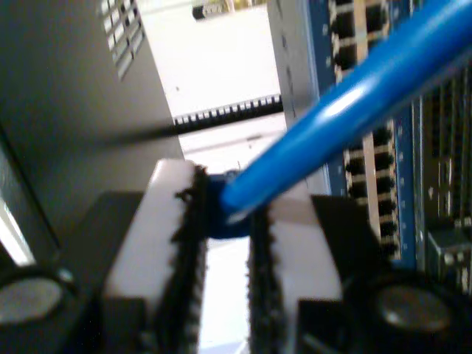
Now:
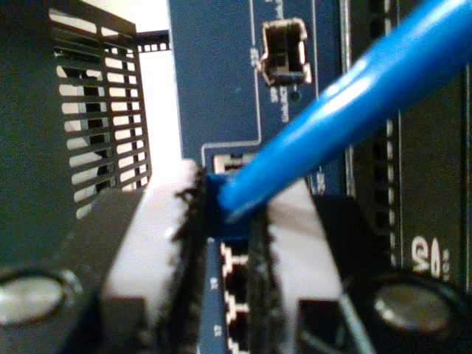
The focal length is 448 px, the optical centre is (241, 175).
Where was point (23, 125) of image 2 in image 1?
out of view
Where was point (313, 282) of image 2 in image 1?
moved
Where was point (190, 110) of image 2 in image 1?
out of view
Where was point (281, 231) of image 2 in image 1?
moved
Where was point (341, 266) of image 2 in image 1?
on the gripper
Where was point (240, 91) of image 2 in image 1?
out of view
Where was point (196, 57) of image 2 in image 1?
out of view
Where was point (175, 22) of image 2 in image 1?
out of view
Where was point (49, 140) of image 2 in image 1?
out of view
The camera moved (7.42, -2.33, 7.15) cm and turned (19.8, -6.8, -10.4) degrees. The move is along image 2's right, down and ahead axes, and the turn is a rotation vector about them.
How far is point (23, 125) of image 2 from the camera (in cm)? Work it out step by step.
In image 1: out of view, so can't triangulate
Estimated depth ≈ 31.7 cm
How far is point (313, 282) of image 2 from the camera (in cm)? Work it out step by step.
In image 1: it moved, so can't triangulate
Estimated depth ≈ 6.5 cm
